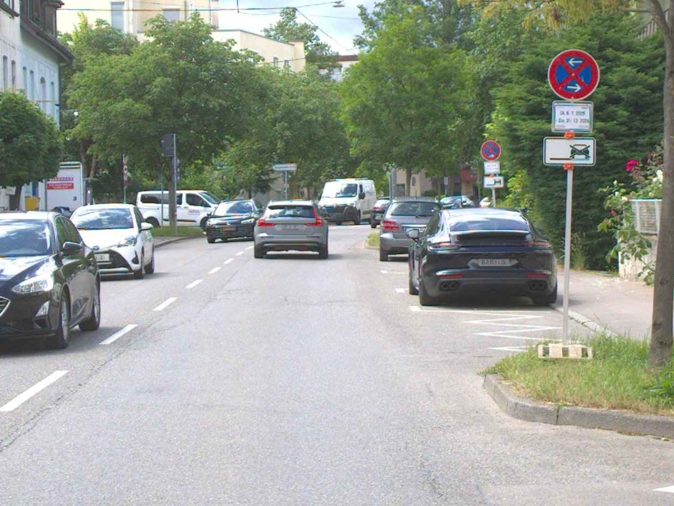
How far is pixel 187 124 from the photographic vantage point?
78650 millimetres

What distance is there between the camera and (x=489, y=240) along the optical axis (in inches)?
1032

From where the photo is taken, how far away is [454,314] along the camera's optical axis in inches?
962

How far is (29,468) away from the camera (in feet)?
33.9

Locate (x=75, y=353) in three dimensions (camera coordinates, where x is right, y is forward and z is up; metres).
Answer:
(-2.48, 17.66, -0.95)

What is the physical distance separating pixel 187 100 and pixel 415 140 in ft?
77.7

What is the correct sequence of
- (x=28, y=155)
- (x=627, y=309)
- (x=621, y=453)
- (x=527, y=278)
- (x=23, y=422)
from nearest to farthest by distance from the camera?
1. (x=621, y=453)
2. (x=23, y=422)
3. (x=627, y=309)
4. (x=527, y=278)
5. (x=28, y=155)

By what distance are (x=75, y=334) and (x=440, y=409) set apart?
22.5ft

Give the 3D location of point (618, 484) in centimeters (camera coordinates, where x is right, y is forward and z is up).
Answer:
(147, 987, -120)

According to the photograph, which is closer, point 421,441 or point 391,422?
point 421,441

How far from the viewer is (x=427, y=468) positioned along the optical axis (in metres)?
10.4

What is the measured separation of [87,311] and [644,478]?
34.6 feet

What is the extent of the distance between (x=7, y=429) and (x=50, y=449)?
3.28 ft

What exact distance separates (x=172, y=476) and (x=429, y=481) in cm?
136

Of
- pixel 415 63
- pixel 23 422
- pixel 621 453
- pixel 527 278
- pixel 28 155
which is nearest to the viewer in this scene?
pixel 621 453

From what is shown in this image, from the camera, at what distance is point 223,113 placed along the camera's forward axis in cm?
7895

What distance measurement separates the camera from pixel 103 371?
1581cm

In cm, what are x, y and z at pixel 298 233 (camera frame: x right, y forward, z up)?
(-94, 4582, 48)

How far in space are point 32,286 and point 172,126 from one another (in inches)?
2355

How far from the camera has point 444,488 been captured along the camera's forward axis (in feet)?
31.8

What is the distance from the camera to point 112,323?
2178cm

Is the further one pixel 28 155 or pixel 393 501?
pixel 28 155

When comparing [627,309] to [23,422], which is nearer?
[23,422]
